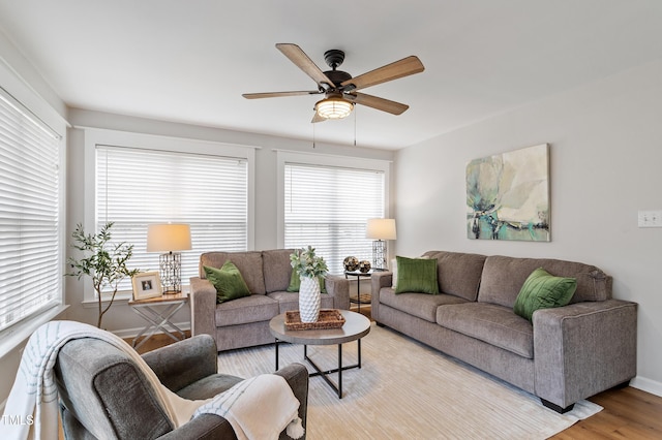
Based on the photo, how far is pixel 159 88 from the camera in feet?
10.1

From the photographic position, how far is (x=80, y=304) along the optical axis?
358cm

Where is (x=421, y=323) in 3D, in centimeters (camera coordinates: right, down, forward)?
(90, 104, 340)

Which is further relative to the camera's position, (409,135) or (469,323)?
(409,135)

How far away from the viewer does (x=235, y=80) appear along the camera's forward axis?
2.89 meters

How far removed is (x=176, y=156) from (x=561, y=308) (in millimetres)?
4081

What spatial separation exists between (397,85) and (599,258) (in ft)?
7.44

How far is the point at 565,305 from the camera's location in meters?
2.54

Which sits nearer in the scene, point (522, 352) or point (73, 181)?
point (522, 352)

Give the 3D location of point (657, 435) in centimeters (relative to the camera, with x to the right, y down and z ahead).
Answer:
(196, 130, 205)

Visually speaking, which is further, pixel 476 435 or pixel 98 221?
pixel 98 221

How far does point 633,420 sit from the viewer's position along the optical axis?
219 cm

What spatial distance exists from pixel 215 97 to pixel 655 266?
392 cm

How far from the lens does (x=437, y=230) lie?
4.61 meters

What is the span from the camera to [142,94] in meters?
3.21

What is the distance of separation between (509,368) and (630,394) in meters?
0.91

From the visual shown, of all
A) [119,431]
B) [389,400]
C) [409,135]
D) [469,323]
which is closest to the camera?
[119,431]

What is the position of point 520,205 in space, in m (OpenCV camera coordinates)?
(1.95, -0.15, 3.50)

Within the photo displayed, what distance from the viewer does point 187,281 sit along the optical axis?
13.6 ft

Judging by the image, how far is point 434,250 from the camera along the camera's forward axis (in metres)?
4.59

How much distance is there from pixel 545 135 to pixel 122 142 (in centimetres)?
442

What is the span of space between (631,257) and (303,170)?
364cm

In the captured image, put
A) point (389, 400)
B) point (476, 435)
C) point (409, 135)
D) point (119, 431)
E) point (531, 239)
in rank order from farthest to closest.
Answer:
1. point (409, 135)
2. point (531, 239)
3. point (389, 400)
4. point (476, 435)
5. point (119, 431)
